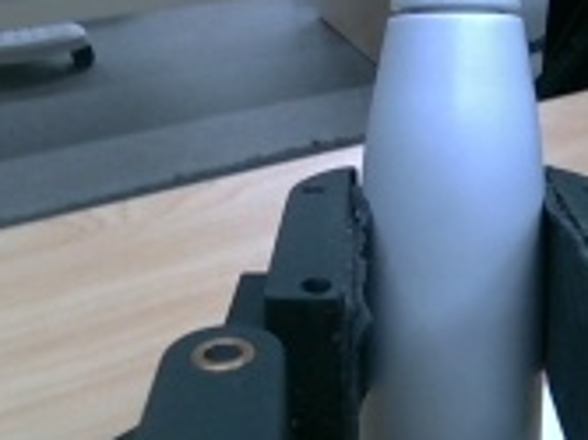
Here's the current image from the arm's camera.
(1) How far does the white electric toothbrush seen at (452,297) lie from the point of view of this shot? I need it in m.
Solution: Approx. 0.092 meters.
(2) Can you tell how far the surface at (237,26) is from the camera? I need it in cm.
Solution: Approx. 221.7 centimeters.
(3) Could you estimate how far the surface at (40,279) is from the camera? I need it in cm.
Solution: Approx. 42.3 centimeters.
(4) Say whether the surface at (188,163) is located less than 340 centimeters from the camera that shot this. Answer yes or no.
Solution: Yes.
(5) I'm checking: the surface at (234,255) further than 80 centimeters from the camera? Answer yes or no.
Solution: No.
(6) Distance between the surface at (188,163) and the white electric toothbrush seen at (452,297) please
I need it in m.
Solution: Approx. 1.570 meters.
